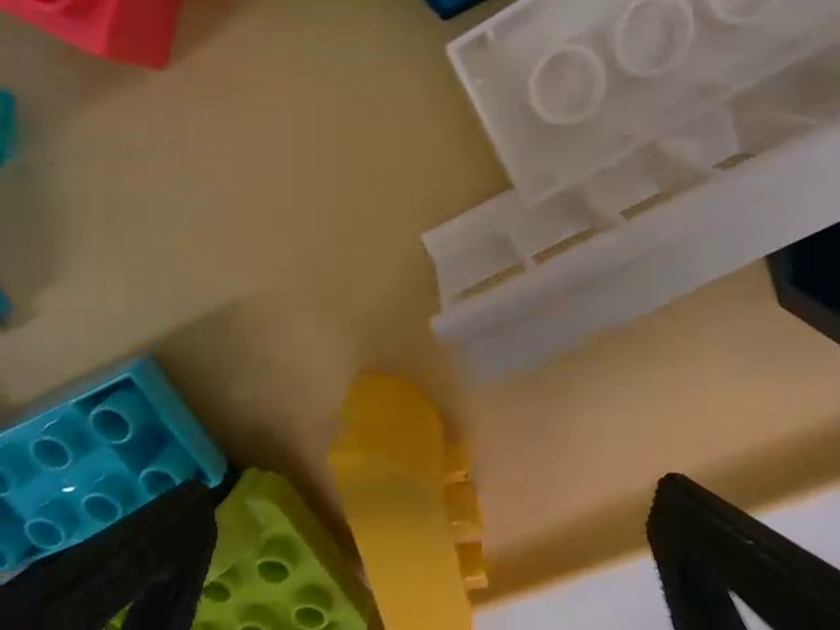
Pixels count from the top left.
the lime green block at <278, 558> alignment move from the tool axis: 3.6 centimetres left and 2.9 centimetres down.
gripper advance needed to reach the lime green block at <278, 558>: 1.2 centimetres.
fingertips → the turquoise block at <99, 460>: 7.7 centimetres.
